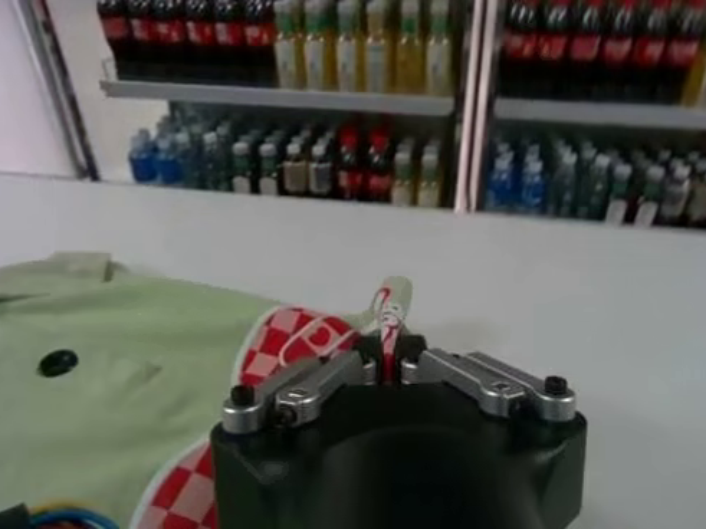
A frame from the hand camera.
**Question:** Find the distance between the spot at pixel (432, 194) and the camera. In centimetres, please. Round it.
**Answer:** About 124 cm.

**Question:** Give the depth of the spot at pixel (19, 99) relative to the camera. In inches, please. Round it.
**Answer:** About 81 in.

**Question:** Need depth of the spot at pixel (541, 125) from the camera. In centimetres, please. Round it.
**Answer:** About 133 cm.

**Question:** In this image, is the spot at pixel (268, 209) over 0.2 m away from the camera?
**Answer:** Yep.

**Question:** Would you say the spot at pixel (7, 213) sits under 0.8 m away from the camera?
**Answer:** Yep.

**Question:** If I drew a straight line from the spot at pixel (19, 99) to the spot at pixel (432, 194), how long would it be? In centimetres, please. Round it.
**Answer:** About 180 cm.

